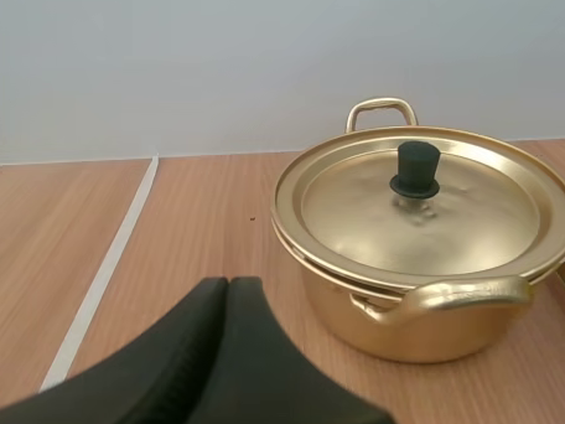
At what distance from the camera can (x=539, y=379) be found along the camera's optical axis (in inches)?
10.14

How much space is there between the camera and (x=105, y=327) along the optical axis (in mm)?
308

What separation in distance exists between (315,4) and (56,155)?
0.994 feet

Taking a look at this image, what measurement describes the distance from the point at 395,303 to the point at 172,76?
0.323m

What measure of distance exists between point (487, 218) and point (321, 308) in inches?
4.11

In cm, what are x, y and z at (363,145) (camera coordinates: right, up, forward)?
(5.7, 4.7, 33.8)

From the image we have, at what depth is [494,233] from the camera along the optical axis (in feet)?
0.819

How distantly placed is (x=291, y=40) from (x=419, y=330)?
0.292m

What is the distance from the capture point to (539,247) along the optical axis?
0.777 ft

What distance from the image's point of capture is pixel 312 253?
24.6 cm

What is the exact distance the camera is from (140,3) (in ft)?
1.343

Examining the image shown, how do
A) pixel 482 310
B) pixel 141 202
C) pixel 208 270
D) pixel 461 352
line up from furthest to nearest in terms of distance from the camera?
pixel 141 202 → pixel 208 270 → pixel 461 352 → pixel 482 310

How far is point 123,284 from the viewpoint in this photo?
34.2cm

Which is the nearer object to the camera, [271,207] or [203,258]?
[271,207]

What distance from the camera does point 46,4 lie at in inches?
16.16

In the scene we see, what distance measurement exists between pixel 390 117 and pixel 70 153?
0.329 metres

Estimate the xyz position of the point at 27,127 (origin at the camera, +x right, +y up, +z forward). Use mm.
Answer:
(-255, 85, 480)

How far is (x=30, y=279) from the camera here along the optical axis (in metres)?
0.353

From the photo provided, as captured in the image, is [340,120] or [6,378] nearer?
[6,378]

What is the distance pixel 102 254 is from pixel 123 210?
0.204 feet

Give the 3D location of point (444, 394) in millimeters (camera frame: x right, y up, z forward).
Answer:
(85, -96, 255)

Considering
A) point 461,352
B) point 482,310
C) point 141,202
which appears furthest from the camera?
point 141,202

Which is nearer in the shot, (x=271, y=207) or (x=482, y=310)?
(x=482, y=310)
